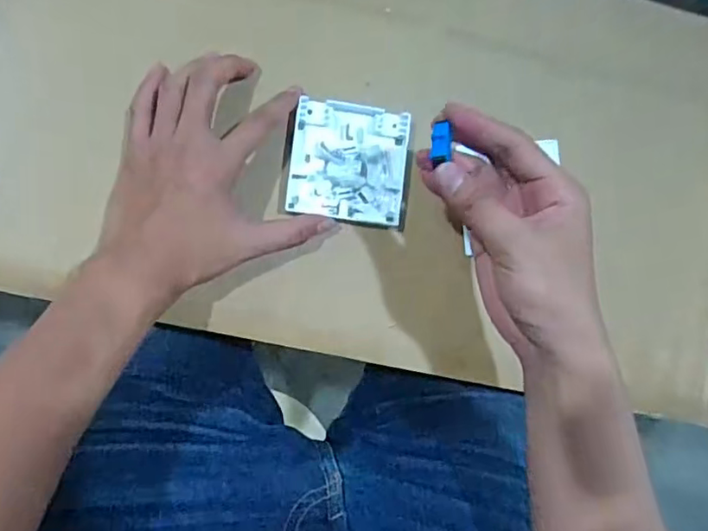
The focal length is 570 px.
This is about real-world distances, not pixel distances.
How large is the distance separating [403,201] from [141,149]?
193 millimetres

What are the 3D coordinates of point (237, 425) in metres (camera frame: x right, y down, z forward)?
(-0.088, 0.121, 0.430)

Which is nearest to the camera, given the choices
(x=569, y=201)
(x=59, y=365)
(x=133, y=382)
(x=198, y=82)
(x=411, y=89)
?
(x=59, y=365)

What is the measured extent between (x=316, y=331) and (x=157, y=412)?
0.432 feet

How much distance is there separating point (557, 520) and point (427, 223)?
0.729ft

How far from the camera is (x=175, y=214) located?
0.369 metres

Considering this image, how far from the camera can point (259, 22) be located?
1.439ft

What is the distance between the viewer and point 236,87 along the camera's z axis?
0.422 meters

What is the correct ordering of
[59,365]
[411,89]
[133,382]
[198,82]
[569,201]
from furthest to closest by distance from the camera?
[411,89]
[133,382]
[198,82]
[569,201]
[59,365]

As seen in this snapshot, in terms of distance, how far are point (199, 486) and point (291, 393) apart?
0.758 metres

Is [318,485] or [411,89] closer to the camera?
[318,485]

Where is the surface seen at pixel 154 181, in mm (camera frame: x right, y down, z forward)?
(-133, -56, 375)

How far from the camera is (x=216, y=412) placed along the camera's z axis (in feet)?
1.416

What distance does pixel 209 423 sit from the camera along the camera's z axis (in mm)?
422

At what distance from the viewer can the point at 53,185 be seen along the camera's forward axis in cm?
41.6

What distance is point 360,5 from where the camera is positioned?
0.448 metres

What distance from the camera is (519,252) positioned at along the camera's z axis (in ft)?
1.080

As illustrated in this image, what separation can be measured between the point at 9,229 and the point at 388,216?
27.9 cm

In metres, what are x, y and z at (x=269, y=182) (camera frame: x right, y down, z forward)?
(-0.064, -0.063, 0.429)

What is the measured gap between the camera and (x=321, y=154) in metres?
0.433

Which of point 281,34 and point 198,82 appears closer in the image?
point 198,82

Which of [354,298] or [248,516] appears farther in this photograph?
[354,298]

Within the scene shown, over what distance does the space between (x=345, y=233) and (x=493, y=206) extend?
0.132 m
